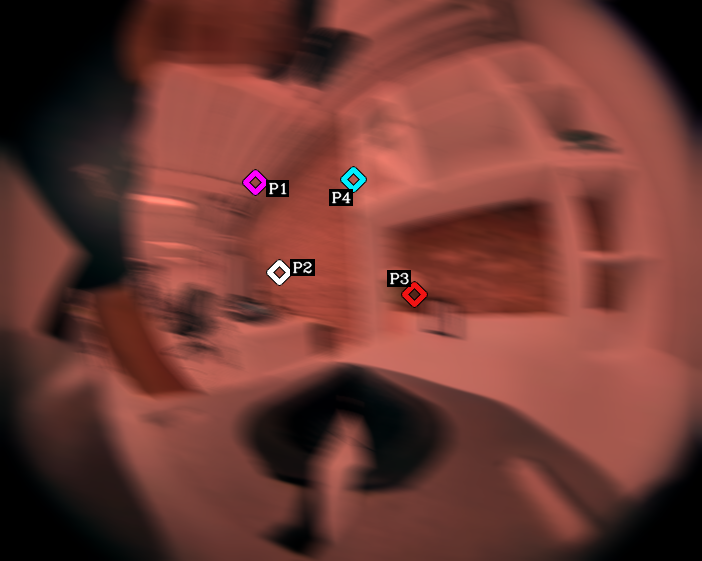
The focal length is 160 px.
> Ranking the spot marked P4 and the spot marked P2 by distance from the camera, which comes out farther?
My answer is the spot marked P2.
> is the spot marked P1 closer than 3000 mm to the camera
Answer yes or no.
yes
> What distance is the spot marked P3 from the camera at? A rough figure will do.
832 mm.
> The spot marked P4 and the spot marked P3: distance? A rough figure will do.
I'd say 633 mm.
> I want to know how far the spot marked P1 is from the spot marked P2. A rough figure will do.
Approximately 1405 mm.
